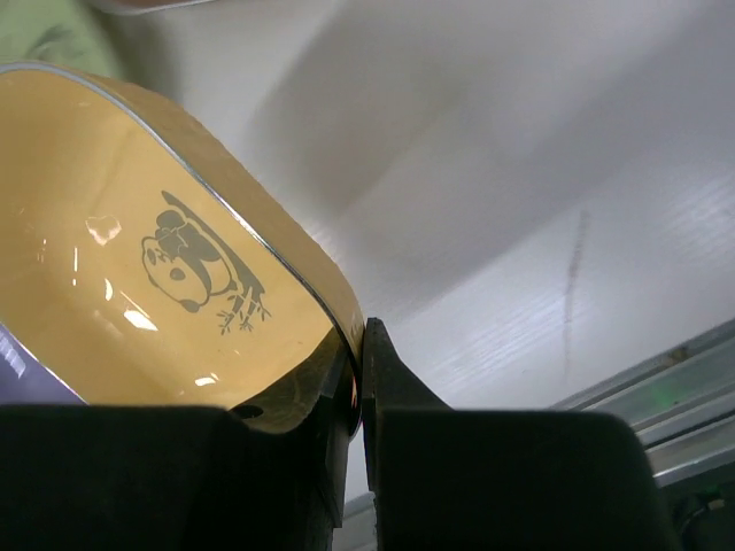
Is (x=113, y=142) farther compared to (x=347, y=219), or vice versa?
(x=347, y=219)

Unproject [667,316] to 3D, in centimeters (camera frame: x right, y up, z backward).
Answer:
(14.8, -2.2, -22.8)

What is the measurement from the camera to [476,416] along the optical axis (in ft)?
0.111

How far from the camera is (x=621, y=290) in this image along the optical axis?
230 mm

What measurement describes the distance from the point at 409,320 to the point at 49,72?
0.202m

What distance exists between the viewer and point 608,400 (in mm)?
252

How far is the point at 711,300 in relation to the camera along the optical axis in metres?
0.219

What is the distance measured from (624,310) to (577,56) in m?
0.127

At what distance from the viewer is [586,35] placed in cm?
19.5

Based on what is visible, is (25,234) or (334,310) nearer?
(334,310)

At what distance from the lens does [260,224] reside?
4.76 inches

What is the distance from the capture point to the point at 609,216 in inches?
8.62

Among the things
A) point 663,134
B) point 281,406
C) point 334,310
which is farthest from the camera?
point 663,134

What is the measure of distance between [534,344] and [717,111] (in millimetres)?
139

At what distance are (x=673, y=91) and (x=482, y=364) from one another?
16.7 centimetres

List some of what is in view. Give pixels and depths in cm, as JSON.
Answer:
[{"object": "yellow plate", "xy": [151, 264], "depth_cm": 17.7}]

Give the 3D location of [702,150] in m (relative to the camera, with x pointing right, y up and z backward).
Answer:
(0.144, 0.054, -0.198)

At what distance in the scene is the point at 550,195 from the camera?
0.223 m
